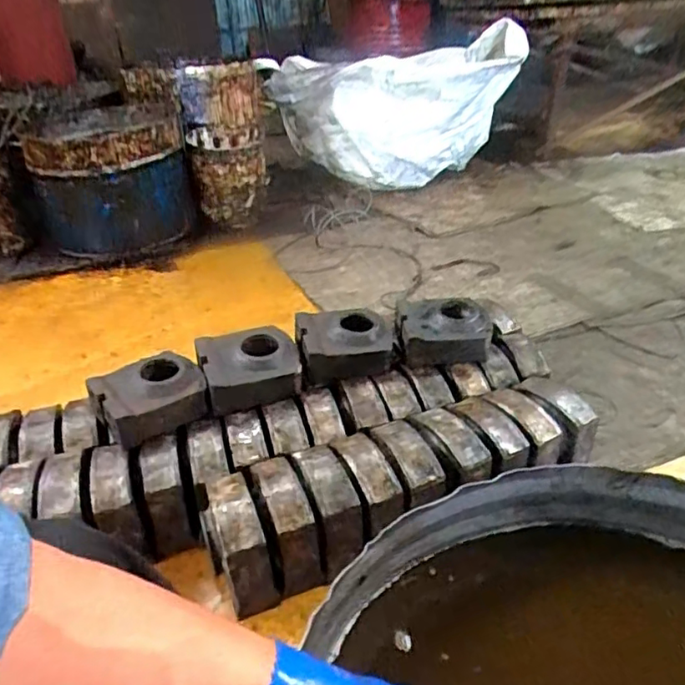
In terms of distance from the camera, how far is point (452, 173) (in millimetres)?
2805

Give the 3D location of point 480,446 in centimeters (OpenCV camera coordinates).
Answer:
(23.8, 17.9, 99.5)

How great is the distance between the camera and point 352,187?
2.742 meters

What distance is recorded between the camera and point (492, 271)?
2.045 meters

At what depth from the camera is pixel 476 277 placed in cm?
200.2

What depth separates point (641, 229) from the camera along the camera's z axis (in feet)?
7.403

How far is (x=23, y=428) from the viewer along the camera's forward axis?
1115 mm

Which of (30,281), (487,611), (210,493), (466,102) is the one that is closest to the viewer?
(487,611)

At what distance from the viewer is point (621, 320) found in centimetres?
171.2

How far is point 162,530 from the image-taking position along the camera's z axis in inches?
40.18

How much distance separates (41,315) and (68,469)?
3.607ft

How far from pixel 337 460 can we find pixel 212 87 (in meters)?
1.897

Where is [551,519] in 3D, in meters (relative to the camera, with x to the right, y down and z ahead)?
(0.236, 0.199, 0.650)

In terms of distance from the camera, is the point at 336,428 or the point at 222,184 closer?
the point at 336,428

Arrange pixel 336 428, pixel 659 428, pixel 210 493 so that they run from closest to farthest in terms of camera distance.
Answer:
pixel 210 493, pixel 336 428, pixel 659 428

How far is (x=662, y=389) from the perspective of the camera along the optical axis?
141.6cm

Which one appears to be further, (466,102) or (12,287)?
(466,102)

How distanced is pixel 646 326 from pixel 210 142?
173.2 cm

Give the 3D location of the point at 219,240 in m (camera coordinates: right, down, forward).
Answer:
(-0.548, -0.455, 2.569)

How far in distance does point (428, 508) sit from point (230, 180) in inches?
79.01

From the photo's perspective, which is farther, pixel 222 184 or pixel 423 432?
pixel 222 184

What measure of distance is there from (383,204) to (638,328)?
53.38 inches

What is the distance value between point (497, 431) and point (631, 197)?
1994 millimetres
